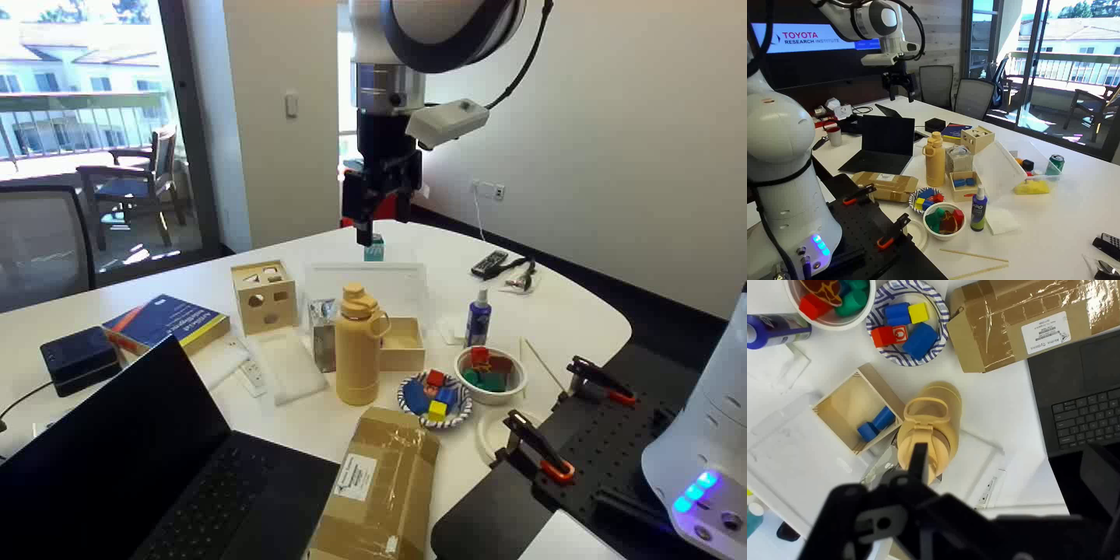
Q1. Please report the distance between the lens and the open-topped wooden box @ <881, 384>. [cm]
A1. 58.8

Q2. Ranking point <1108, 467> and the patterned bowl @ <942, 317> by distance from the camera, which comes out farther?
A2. patterned bowl @ <942, 317>

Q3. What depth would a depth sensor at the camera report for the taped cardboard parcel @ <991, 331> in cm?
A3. 48.4

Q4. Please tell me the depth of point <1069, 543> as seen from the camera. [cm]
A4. 8.3

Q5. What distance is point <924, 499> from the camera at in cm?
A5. 10.0

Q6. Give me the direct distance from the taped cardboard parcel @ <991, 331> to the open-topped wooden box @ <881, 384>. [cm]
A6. 24.5

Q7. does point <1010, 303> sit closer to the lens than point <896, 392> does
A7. yes

